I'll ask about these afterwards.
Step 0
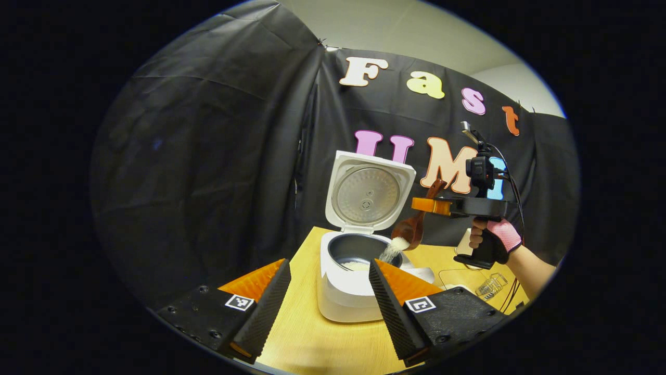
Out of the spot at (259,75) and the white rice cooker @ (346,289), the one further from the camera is the spot at (259,75).
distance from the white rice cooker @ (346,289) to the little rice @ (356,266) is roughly 27.1cm
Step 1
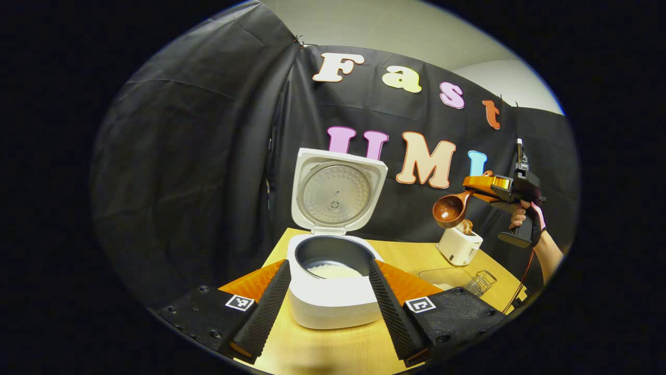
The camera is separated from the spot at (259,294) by 7.8cm.
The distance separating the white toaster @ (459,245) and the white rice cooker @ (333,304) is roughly 65.4cm.
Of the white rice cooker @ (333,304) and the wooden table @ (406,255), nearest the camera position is the white rice cooker.
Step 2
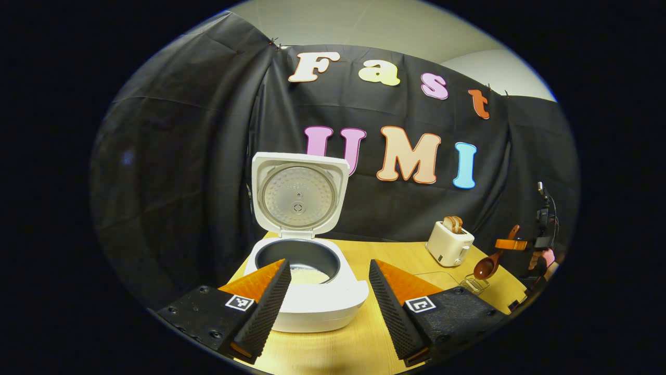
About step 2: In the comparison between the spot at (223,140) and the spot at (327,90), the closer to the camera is the spot at (223,140).
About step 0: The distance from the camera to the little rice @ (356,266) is 46.1cm.
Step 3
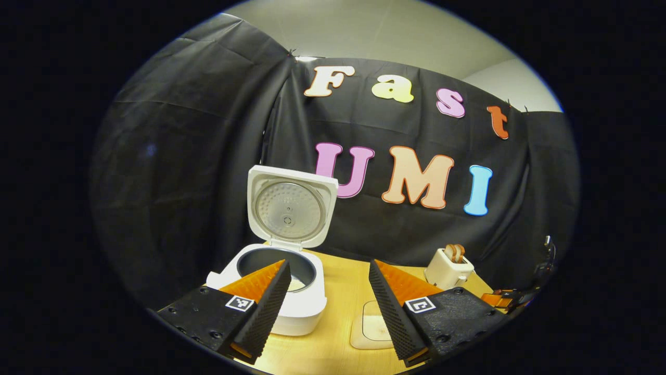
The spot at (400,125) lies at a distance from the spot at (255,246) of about 84.2cm.
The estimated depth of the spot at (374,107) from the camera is 75.8cm.
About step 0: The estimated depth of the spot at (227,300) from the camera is 5.8cm.
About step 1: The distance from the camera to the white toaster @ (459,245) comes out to 52.5cm.
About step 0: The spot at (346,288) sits 21.5cm from the camera.
